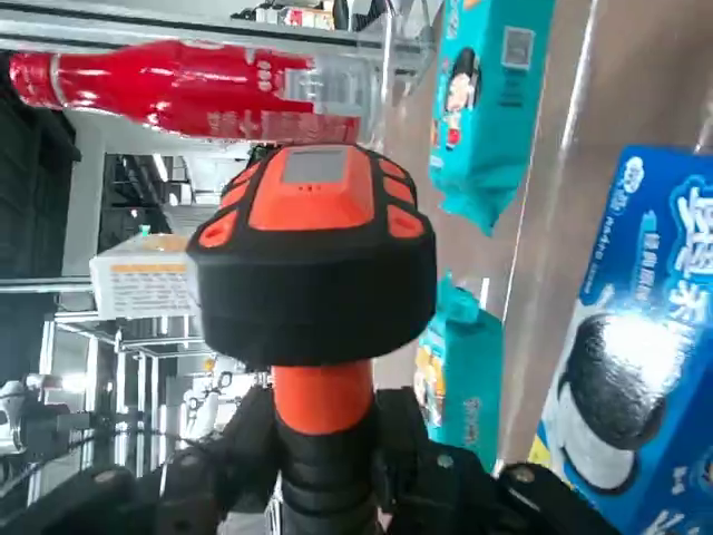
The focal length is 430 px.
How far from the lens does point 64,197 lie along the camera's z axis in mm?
5047

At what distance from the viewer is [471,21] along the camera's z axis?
7.25 inches

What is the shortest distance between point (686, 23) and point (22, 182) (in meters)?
5.633

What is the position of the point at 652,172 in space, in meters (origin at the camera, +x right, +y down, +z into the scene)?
(0.102, -0.035, 0.150)

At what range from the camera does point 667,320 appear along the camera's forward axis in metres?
0.143

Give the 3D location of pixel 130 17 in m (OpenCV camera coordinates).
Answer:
(-0.257, -0.286, 0.479)

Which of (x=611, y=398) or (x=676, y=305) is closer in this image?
(x=676, y=305)

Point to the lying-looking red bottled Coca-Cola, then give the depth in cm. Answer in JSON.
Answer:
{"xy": [166, 86], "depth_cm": 22.7}

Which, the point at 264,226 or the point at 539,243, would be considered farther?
the point at 539,243

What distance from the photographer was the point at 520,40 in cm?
18.1

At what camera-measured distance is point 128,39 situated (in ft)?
1.582

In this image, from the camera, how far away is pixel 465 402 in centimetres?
22.1

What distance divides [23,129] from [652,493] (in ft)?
19.419

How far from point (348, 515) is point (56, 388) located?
36.70 inches

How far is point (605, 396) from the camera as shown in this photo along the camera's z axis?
17.0 centimetres

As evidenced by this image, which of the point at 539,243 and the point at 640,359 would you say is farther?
the point at 539,243

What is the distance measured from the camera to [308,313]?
0.083m

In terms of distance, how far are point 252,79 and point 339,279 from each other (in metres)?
0.189
